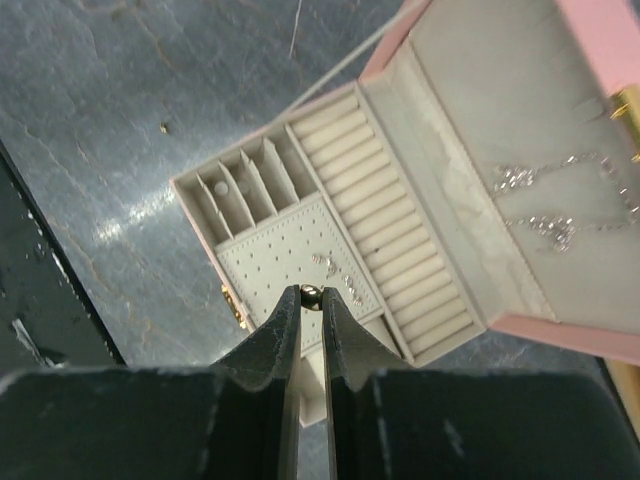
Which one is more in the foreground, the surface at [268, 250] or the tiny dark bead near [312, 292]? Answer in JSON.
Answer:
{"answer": "tiny dark bead near [312, 292]"}
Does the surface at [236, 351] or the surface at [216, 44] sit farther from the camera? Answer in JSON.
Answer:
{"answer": "surface at [216, 44]"}
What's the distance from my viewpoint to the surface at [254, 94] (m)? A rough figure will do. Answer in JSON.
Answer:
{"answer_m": 0.39}
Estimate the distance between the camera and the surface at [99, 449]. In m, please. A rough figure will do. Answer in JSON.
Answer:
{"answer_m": 0.03}
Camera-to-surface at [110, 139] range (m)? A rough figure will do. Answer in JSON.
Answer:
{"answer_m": 0.39}
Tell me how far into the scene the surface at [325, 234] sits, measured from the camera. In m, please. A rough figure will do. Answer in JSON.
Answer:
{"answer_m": 0.32}
